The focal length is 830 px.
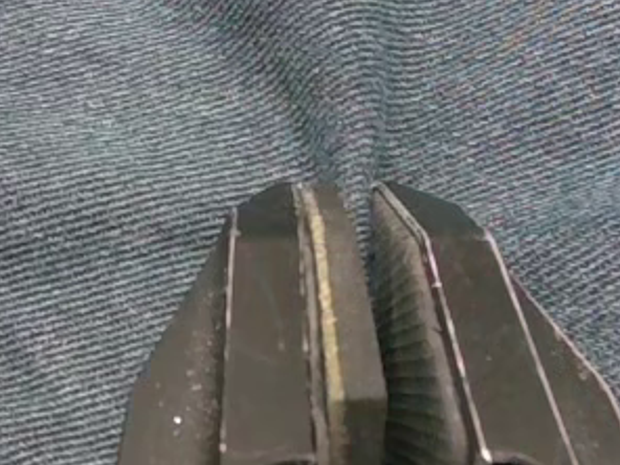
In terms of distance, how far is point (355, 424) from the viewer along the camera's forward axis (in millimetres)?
64

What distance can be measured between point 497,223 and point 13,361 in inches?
2.27

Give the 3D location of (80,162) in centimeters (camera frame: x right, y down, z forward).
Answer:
(-2.8, -0.9, 10.1)

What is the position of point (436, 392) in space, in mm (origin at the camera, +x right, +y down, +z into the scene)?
(10, 13, 67)

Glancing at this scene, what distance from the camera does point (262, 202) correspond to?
0.081 metres

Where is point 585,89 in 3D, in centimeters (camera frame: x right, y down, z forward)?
(3.4, -1.8, 10.2)

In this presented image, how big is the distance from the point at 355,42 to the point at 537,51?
2.3cm

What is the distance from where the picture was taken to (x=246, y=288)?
0.070m

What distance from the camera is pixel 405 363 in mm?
75

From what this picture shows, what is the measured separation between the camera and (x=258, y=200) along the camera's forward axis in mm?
81

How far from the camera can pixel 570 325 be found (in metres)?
0.089

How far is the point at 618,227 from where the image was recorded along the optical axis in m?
0.092

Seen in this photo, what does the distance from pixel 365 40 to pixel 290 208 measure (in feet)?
0.110

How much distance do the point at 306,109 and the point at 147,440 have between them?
5.3 cm

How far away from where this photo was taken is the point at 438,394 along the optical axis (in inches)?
2.61

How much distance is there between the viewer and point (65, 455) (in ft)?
0.292

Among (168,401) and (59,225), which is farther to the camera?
(59,225)

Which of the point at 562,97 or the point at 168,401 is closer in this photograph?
the point at 168,401

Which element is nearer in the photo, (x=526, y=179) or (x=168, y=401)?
(x=168, y=401)

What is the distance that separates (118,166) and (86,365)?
0.97 inches
